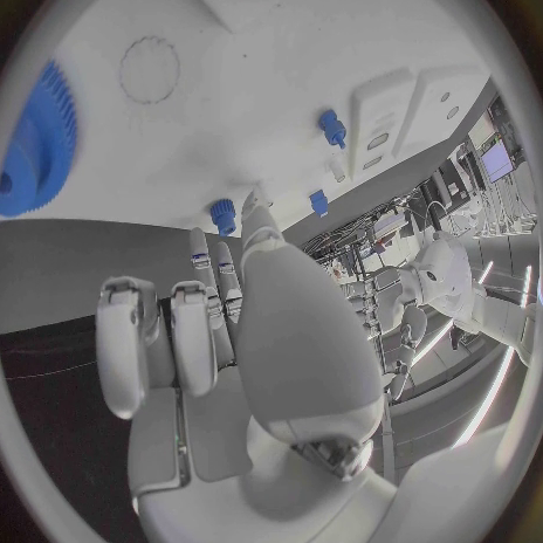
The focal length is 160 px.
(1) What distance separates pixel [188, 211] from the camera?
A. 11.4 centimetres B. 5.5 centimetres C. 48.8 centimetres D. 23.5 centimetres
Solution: A. 11.4 centimetres
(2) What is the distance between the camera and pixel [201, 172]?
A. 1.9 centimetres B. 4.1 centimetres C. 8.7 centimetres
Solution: C. 8.7 centimetres
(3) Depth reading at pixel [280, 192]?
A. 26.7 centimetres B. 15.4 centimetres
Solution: B. 15.4 centimetres
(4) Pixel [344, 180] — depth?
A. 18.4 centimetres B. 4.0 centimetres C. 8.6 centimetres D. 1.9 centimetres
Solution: A. 18.4 centimetres
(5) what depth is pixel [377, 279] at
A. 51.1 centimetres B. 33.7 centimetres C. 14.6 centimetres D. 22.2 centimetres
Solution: D. 22.2 centimetres
